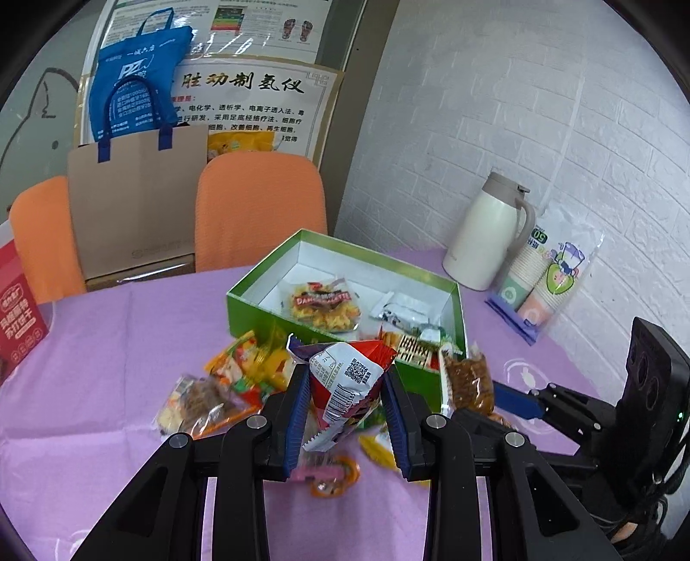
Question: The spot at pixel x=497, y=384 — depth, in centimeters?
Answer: 16.5 cm

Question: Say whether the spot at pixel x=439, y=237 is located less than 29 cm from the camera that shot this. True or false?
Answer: false

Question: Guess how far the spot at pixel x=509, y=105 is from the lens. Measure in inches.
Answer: 16.5 in

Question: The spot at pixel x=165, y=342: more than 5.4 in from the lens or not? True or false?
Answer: true

